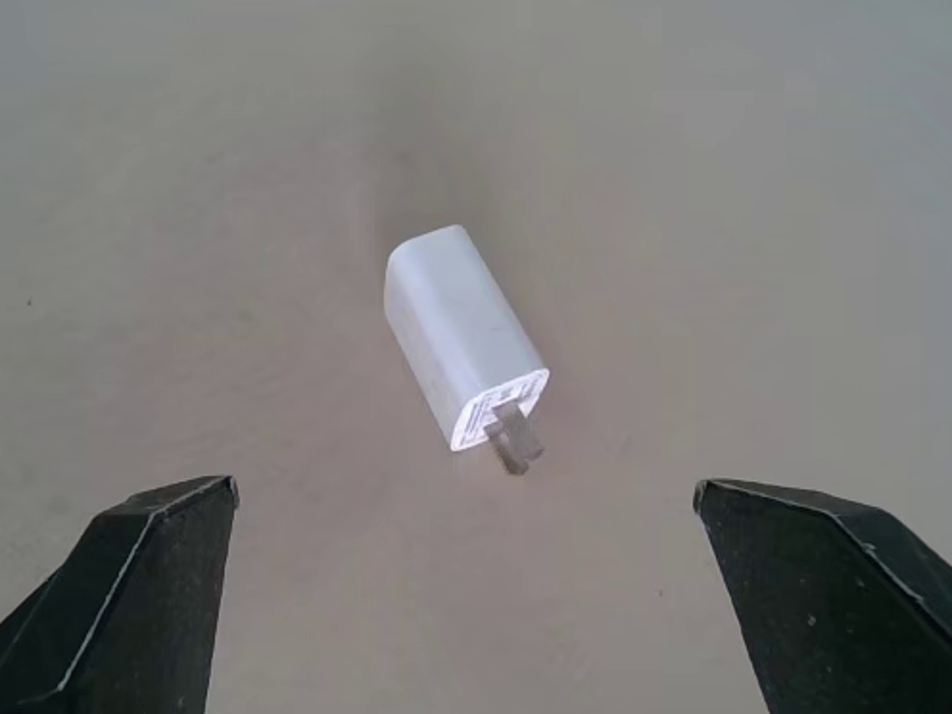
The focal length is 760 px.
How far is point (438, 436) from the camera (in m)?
0.212
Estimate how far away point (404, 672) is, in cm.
17.6
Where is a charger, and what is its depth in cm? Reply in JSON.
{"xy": [467, 342], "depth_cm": 19.6}
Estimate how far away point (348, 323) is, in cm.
22.5
